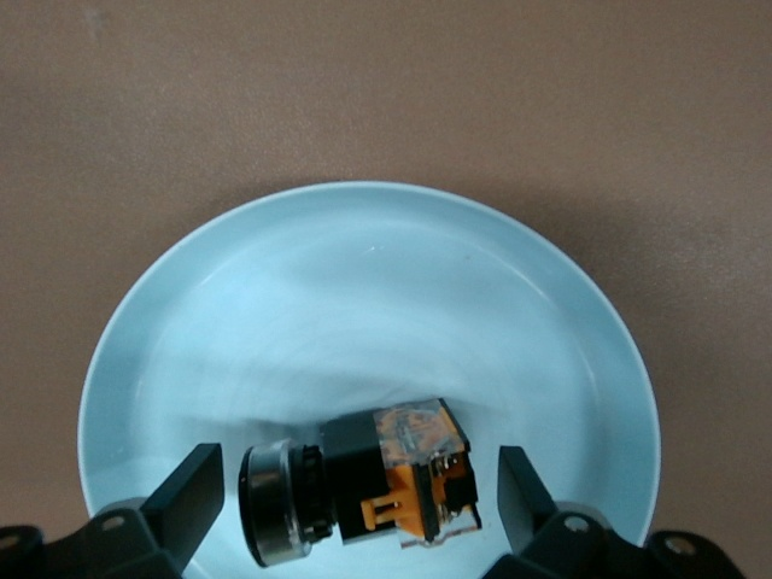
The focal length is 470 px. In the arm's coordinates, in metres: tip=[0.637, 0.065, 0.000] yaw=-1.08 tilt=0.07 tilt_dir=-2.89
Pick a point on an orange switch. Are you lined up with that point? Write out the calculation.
Orange switch: pixel (386, 484)
Spot straight below the gripper: (360, 471)
Offset right in the picture ~ 0.010 m
Offset up in the picture ~ 0.014 m (measured parallel to the ground, though from here the point appears below the landing spot)
Picture right, in the arm's axes = (cos(yaw), sin(yaw)) = (cos(-1.08), sin(-1.08)) = (0.471, -0.882)
Picture up, in the arm's axes = (-sin(yaw), cos(yaw)) = (0.882, 0.471)
Move = offset right * picture right + offset up * picture up = 0.010 * (0.471, -0.882) + 0.014 * (0.882, 0.471) = (0.017, -0.002) m
Goal = tip + move = (0.637, 0.065) + (0.017, -0.002) = (0.654, 0.063) m
Distance to move = sqrt(0.017**2 + (-0.002)**2) = 0.017 m
Lined up (within 0.02 m)? 0.017 < 0.02, so yes
